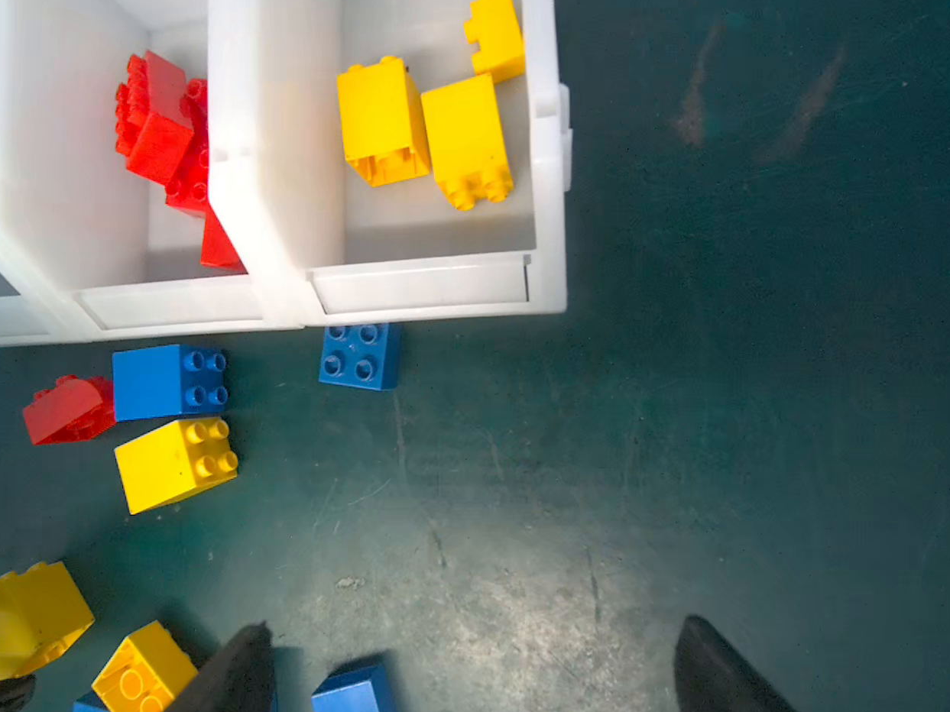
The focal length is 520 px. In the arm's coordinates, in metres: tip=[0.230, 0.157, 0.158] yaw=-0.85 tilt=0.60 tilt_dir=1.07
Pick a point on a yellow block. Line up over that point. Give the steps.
Yellow block: at (32, 616)
Going straight down, the gripper lands at: (528, 506)
Error right in the picture ≈ -0.249 m
Error up in the picture ≈ -0.055 m
Picture right, in the arm's axes = (cos(yaw), sin(yaw)) = (cos(-0.85), sin(-0.85)) = (0.660, -0.751)
Picture up, in the arm's axes = (-sin(yaw), cos(yaw)) = (0.751, 0.660)
Move = error right * picture right + error up * picture up = -0.249 * (0.660, -0.751) + (-0.055) * (0.751, 0.660) = (-0.206, 0.151) m
Target = tip + move = (0.230, 0.157) + (-0.206, 0.151) = (0.024, 0.308) m
Length of the move = sqrt((-0.206)^2 + 0.151^2) = 0.255 m
Already lined up (within 0.02 m)? 0.255 >= 0.02, so no
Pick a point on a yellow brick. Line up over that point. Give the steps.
Yellow brick: at (179, 457)
Going straight down, the gripper lands at: (528, 506)
Error right in the picture ≈ -0.162 m
Error up in the picture ≈ 0.021 m
Picture right, in the arm's axes = (cos(yaw), sin(yaw)) = (cos(-0.85), sin(-0.85)) = (0.660, -0.751)
Picture up, in the arm's axes = (-sin(yaw), cos(yaw)) = (0.751, 0.660)
Move = error right * picture right + error up * picture up = -0.162 * (0.660, -0.751) + 0.021 * (0.751, 0.660) = (-0.091, 0.136) m
Target = tip + move = (0.230, 0.157) + (-0.091, 0.136) = (0.139, 0.293) m
Length of the move = sqrt((-0.091)^2 + 0.136^2) = 0.164 m
Already lined up (within 0.02 m)? 0.164 >= 0.02, so no
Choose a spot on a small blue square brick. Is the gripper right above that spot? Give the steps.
Small blue square brick: at (170, 378)
Going straight down, the gripper lands at: (528, 506)
Error right in the picture ≈ -0.169 m
Error up in the picture ≈ 0.058 m
Picture right, in the arm's axes = (cos(yaw), sin(yaw)) = (cos(-0.85), sin(-0.85)) = (0.660, -0.751)
Picture up, in the arm's axes = (-sin(yaw), cos(yaw)) = (0.751, 0.660)
Move = error right * picture right + error up * picture up = -0.169 * (0.660, -0.751) + 0.058 * (0.751, 0.660) = (-0.068, 0.165) m
Target = tip + move = (0.230, 0.157) + (-0.068, 0.165) = (0.162, 0.322) m
Length of the move = sqrt((-0.068)^2 + 0.165^2) = 0.178 m
Lined up (within 0.02 m)? 0.178 >= 0.02, so no
